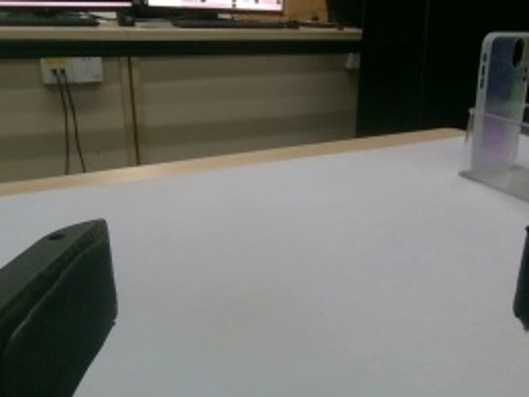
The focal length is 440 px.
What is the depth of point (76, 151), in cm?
141.6
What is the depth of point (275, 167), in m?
0.481
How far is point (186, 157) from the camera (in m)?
1.660
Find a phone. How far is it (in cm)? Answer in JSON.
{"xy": [509, 45], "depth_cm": 45.5}
